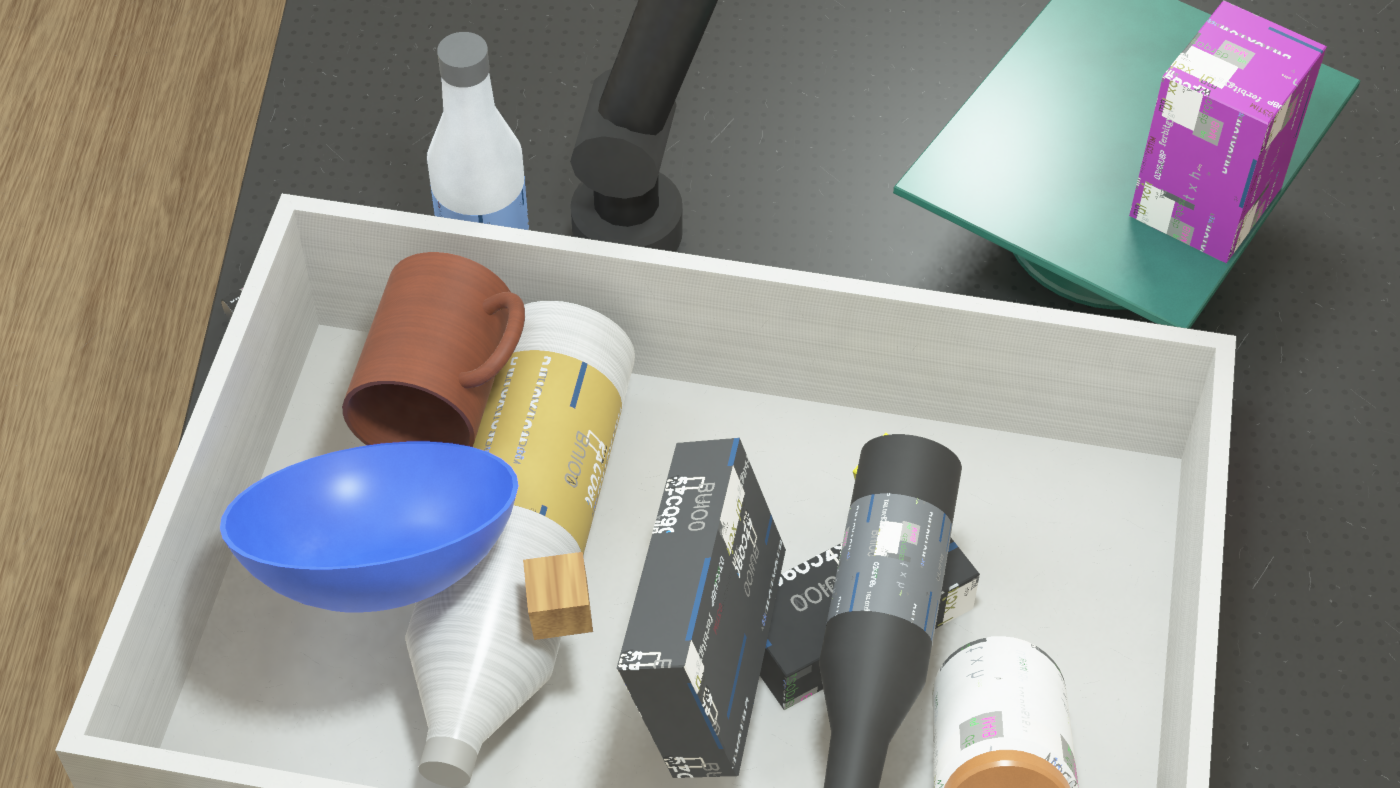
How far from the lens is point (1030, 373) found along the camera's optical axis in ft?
4.548

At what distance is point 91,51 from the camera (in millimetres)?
2686

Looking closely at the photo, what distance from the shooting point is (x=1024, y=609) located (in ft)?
4.459

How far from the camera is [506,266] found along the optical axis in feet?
4.597

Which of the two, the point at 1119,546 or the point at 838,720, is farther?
the point at 1119,546

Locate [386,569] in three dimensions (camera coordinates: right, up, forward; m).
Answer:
(-0.166, -0.093, 1.175)

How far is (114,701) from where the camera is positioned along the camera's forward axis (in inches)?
47.78

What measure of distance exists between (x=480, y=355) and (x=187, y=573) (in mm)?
215

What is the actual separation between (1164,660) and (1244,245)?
0.897ft

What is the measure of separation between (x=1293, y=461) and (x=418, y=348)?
567mm

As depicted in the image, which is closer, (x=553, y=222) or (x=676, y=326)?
(x=676, y=326)

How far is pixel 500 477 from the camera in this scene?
1280 millimetres

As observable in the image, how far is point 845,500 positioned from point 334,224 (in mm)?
368

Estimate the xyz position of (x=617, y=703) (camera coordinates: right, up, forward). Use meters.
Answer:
(-0.049, -0.184, 1.319)

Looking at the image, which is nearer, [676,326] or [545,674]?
[545,674]

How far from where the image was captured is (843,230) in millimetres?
1545

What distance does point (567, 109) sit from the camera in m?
1.614
